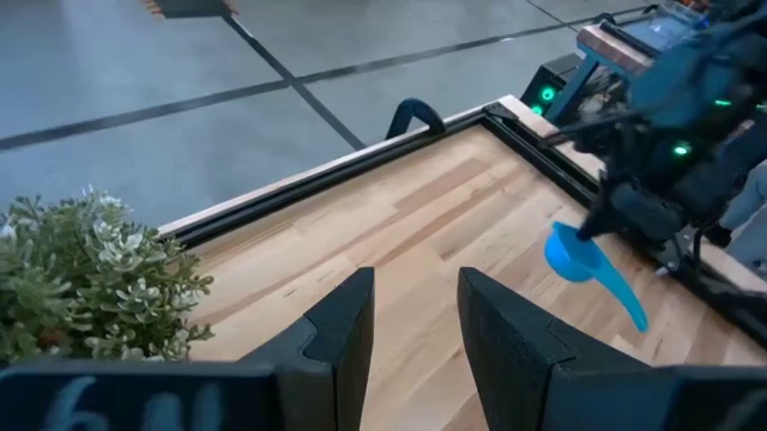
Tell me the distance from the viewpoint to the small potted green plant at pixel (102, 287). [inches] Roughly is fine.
About 7 inches
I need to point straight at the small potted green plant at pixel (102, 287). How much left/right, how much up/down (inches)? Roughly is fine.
Left: 6 inches; down: 2 inches
